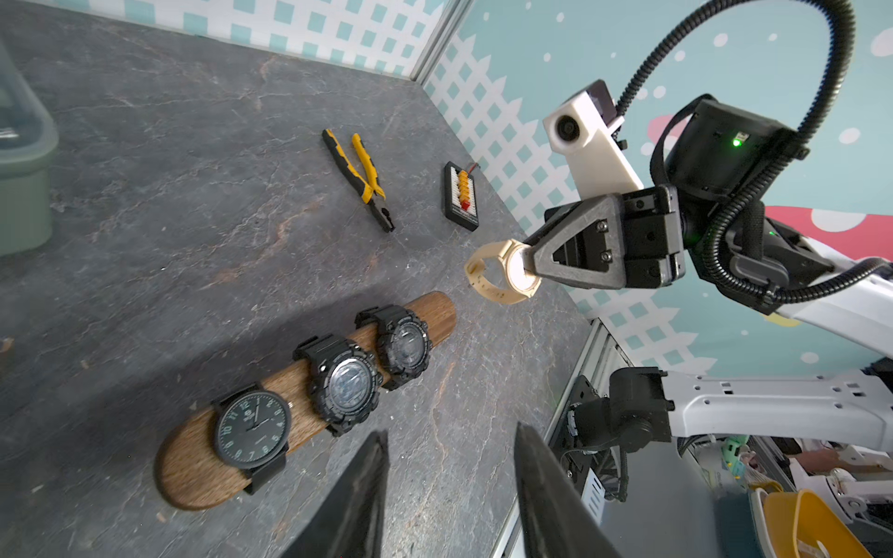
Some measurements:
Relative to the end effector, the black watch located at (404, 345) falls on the left.
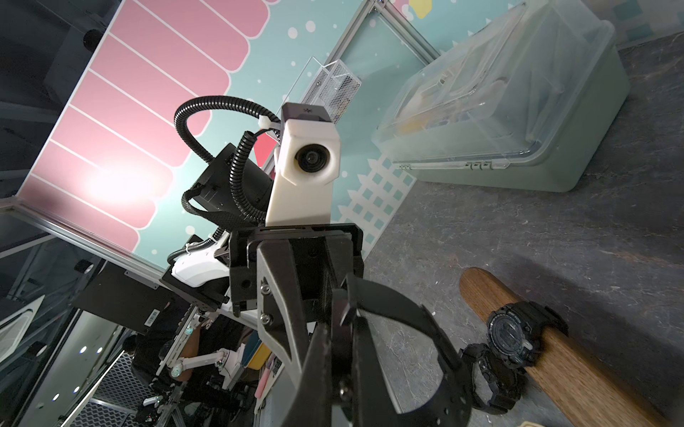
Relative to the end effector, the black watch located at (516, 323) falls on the right.
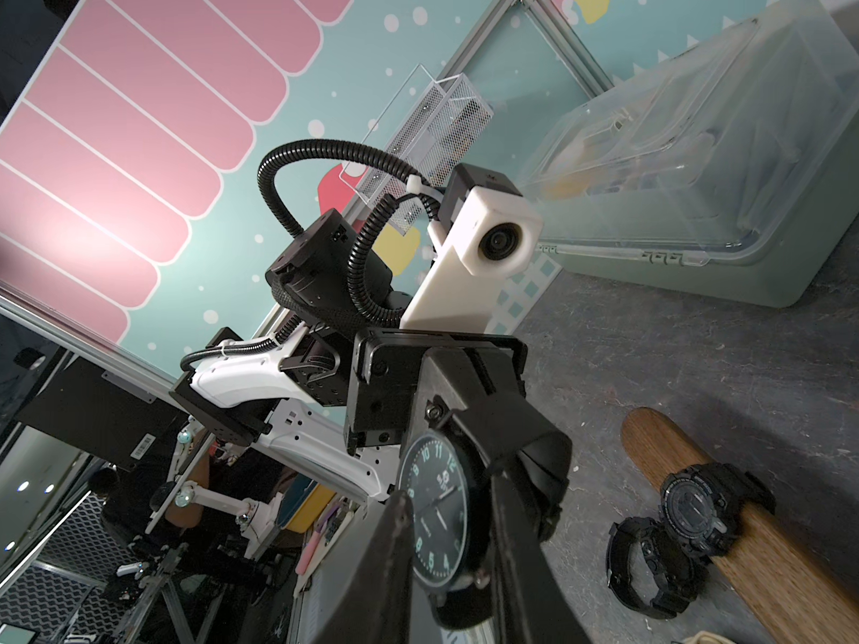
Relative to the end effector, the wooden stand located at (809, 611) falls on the right.
